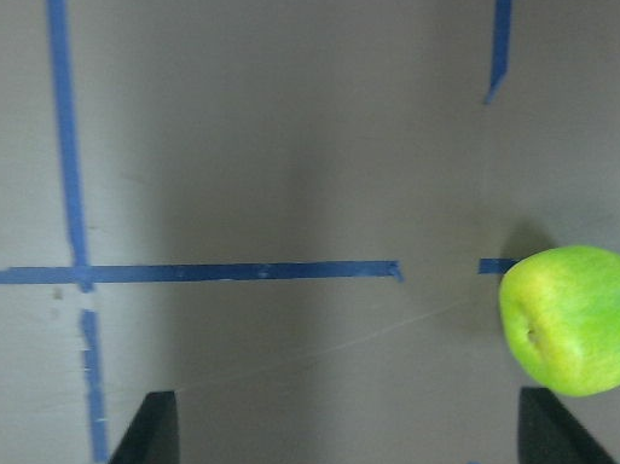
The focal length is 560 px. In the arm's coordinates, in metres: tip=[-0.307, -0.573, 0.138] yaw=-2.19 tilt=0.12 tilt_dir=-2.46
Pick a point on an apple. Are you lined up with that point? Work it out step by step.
Apple: pixel (580, 307)
Spot straight below the gripper: (289, 255)
Gap right in the image ≈ 0.150 m
Gap up in the image ≈ -0.022 m
Image right, in the arm's axes = (cos(yaw), sin(yaw)) = (cos(-2.19), sin(-2.19)) = (-0.580, -0.814)
Image up, in the arm's axes = (-sin(yaw), cos(yaw)) = (0.814, -0.580)
Move = gap right × image right + gap up × image up = 0.150 × (-0.580, -0.814) + (-0.022) × (0.814, -0.580) = (-0.105, -0.109) m
New position = tip + move = (-0.307, -0.573) + (-0.105, -0.109) = (-0.412, -0.682) m
Distance to move = √((-0.105)² + (-0.109)²) = 0.151 m
Lined up (within 0.02 m)? 0.151 ≥ 0.02, so no
